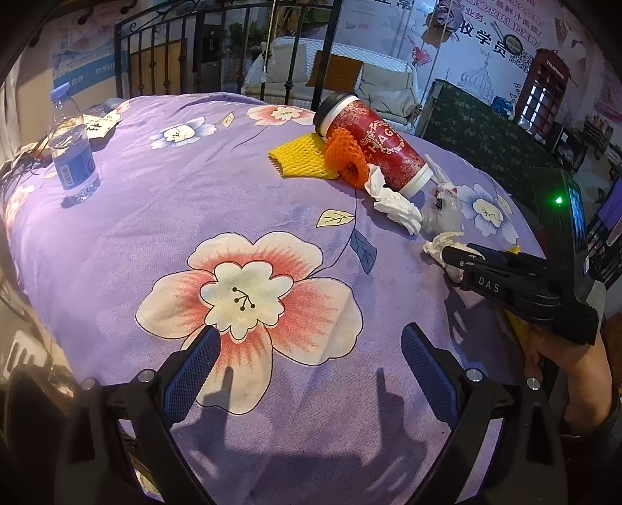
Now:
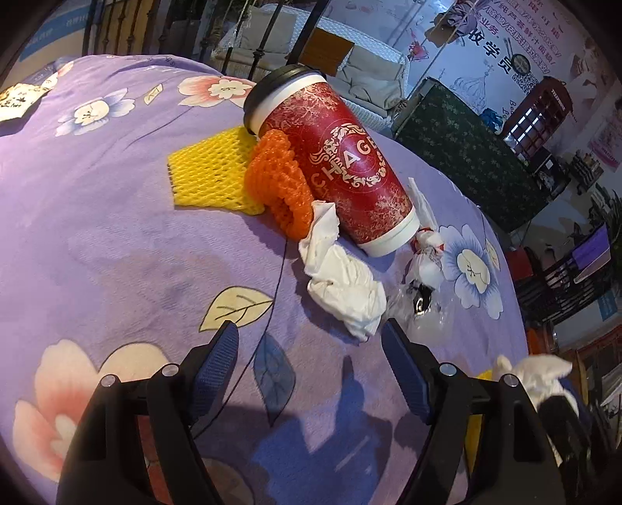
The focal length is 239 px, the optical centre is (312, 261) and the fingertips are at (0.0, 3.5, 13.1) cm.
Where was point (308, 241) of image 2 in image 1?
[369, 182]
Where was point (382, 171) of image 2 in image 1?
[402, 143]
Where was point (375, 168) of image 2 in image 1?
[397, 142]
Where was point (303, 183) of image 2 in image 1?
[361, 151]
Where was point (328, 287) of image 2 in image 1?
[386, 199]
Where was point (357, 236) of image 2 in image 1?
[396, 185]
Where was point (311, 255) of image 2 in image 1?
[373, 187]
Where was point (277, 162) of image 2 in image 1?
[346, 141]
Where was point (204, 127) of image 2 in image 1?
[282, 137]
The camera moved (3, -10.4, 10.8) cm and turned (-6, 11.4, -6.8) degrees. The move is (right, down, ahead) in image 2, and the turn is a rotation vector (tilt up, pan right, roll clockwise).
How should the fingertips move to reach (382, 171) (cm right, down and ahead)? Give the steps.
Same point in image 1: (402, 143)
Lens distortion: too large to triangulate
Depth ≈ 17.3 cm
Right of the camera ≈ 5.5 cm
Down from the camera ≈ -7.1 cm
Offset = (right, down, depth) - fingertips = (5.5, -7.1, 17.3) - (0.0, 3.5, 13.1) = (5.5, -10.6, 4.2) cm
Between the fingers? no
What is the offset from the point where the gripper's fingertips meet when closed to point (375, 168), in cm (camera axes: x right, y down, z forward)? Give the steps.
Same point in image 1: (397, 142)
Lens distortion: too large to triangulate
Depth ≈ 17.1 cm
Right of the camera ≈ 4.9 cm
Down from the camera ≈ -7.2 cm
Offset = (right, down, depth) - fingertips = (4.9, -7.2, 17.1) - (0.0, 3.5, 13.1) = (4.9, -10.7, 4.0) cm
Between the fingers? no
